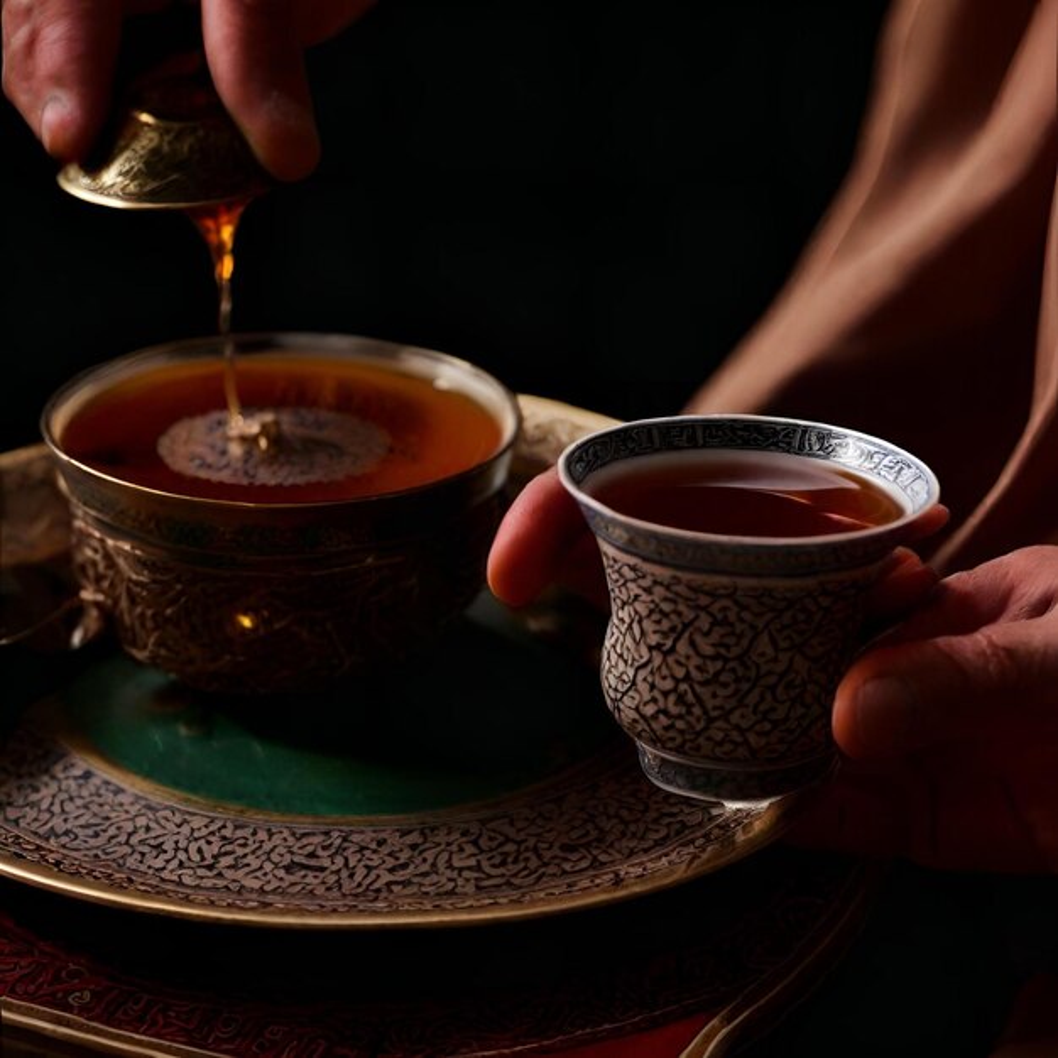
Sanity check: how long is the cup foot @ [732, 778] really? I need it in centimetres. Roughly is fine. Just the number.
4
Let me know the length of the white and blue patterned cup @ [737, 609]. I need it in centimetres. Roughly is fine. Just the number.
8
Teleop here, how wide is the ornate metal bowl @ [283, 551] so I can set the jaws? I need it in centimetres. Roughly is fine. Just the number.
10
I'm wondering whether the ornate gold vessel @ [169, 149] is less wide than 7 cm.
yep
